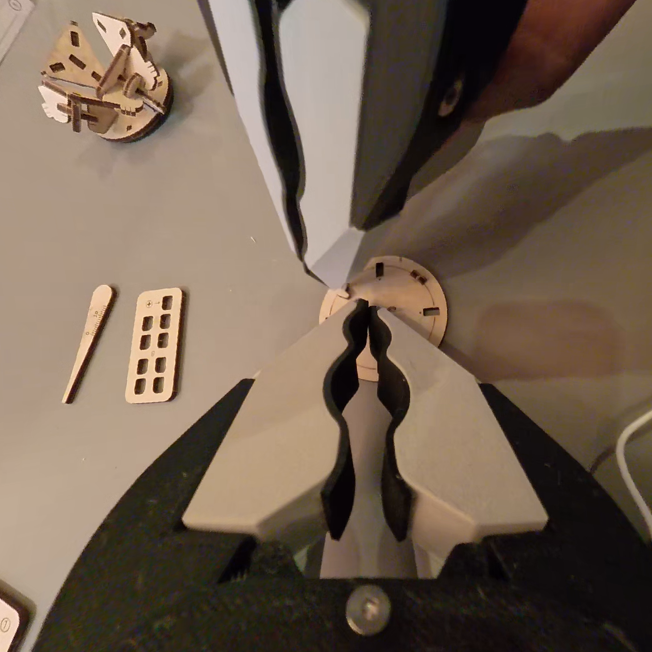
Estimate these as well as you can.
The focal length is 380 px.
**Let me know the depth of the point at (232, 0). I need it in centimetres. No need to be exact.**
9 cm

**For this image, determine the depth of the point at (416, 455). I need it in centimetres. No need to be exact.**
7 cm

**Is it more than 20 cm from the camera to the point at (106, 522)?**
no

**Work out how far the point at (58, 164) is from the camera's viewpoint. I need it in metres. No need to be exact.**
0.26 m

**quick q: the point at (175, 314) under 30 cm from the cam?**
yes

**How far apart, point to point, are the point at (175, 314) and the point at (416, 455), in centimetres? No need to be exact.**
15 cm

